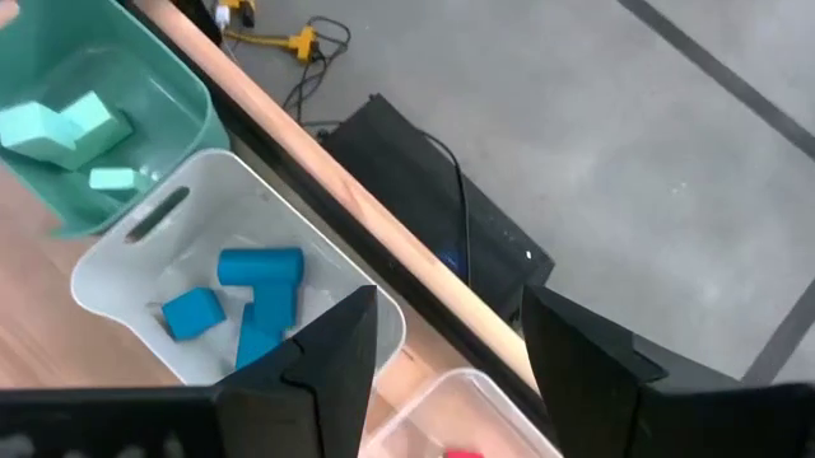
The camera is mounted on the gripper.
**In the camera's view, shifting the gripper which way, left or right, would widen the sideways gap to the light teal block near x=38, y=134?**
Right

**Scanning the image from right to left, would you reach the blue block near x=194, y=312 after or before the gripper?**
After

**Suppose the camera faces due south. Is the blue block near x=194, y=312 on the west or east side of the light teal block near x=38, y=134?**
West

